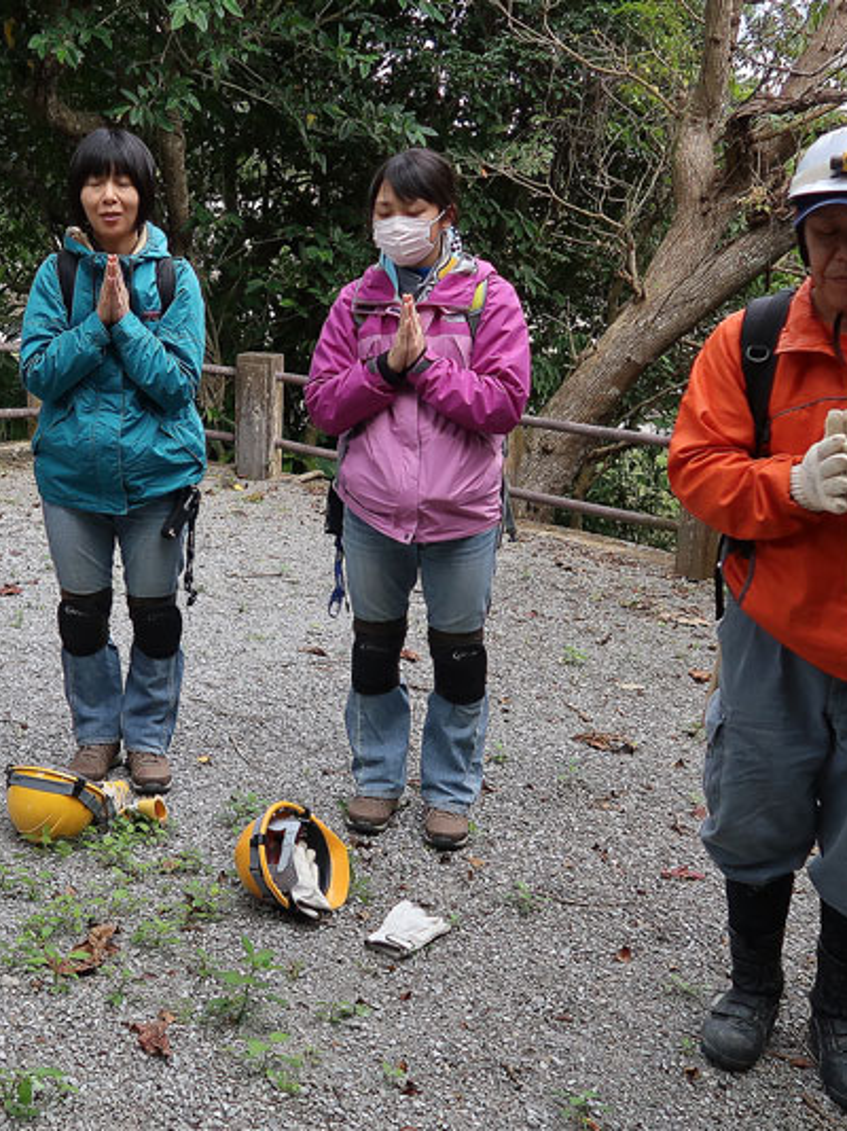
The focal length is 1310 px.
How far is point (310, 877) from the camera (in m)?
3.234
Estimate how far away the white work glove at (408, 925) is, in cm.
317.0
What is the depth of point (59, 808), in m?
3.510
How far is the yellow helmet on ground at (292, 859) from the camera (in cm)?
329.9
